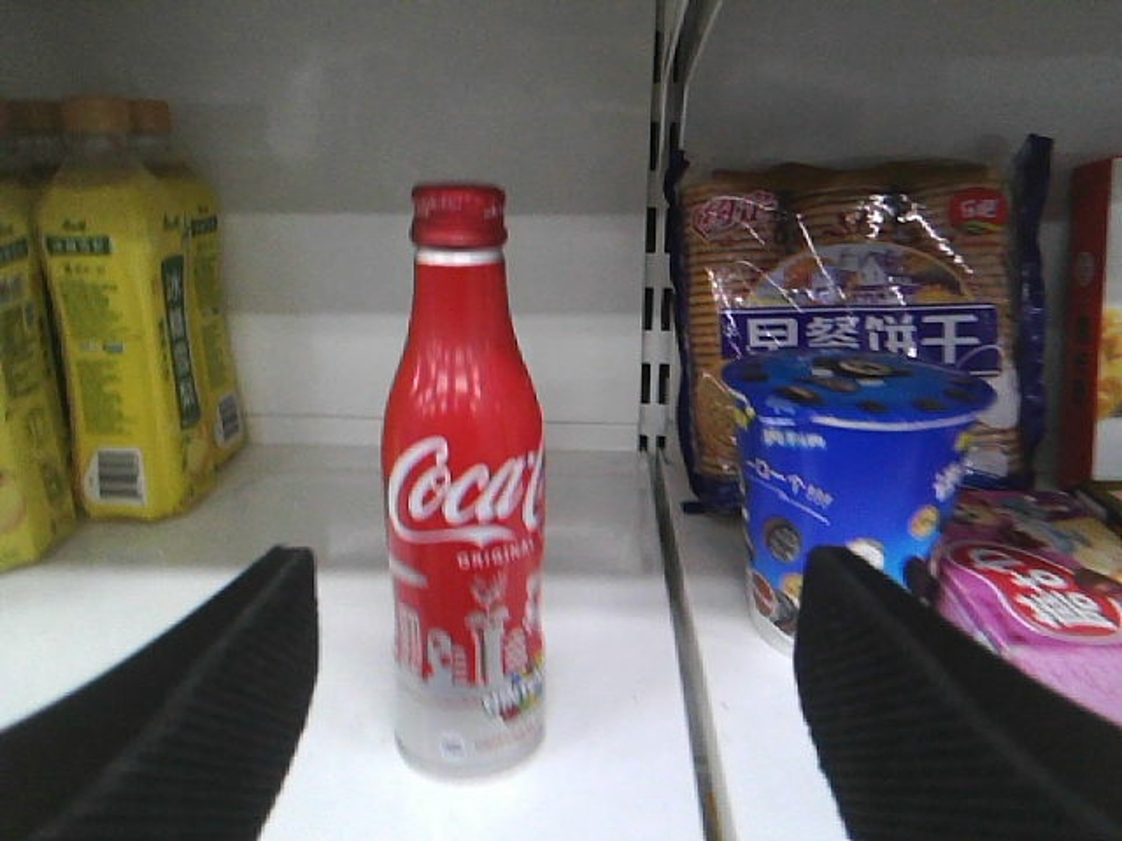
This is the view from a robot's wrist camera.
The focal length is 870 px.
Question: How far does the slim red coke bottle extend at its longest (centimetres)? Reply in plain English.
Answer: Looks like 18.4 cm.

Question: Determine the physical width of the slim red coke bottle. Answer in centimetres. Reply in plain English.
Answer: I'd say 4.8 cm.

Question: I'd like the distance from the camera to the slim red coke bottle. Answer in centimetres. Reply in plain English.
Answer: About 25.1 cm from the camera.

